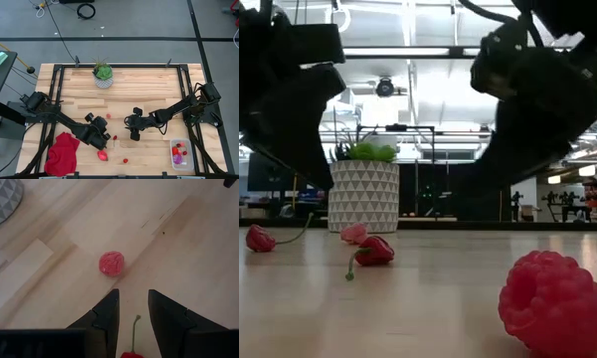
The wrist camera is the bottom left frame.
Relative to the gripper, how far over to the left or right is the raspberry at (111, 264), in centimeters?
left: 1.8 cm
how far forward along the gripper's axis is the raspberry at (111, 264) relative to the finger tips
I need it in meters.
0.065 m
